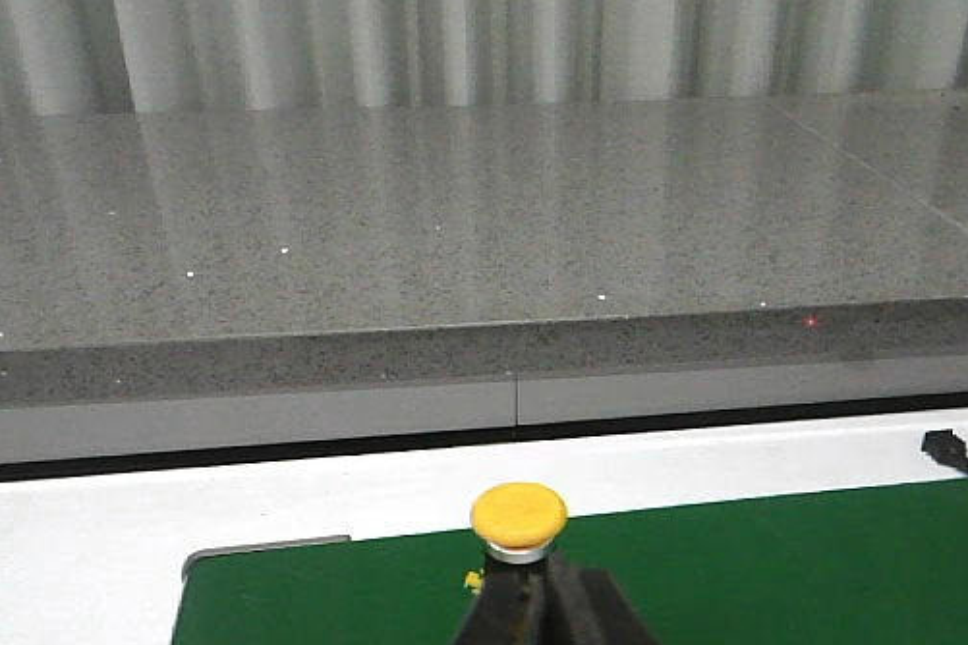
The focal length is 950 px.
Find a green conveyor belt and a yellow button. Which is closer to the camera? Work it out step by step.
Green conveyor belt: at (829, 609), depth ≈ 42.6 cm
Yellow button: at (511, 506), depth ≈ 30.7 cm
Depths: 30.7 < 42.6
Answer: yellow button
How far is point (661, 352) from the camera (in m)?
0.650
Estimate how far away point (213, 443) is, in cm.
65.5
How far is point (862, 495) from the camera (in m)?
0.499
